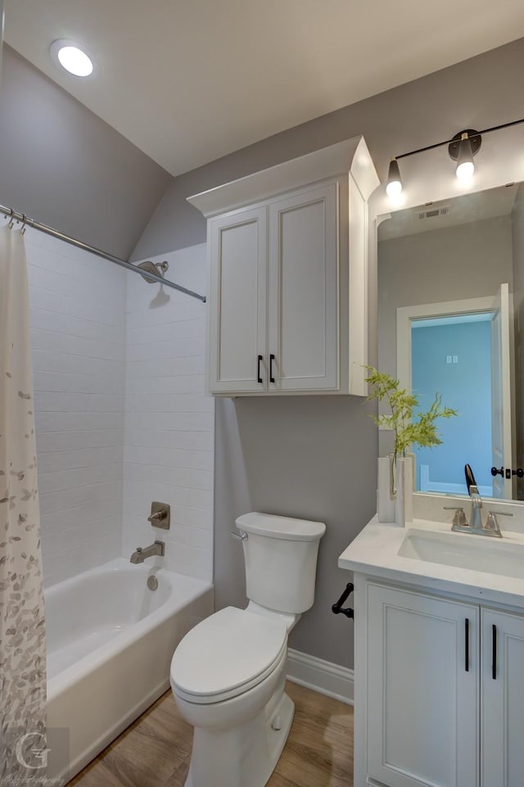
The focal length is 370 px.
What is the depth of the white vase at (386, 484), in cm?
150.6
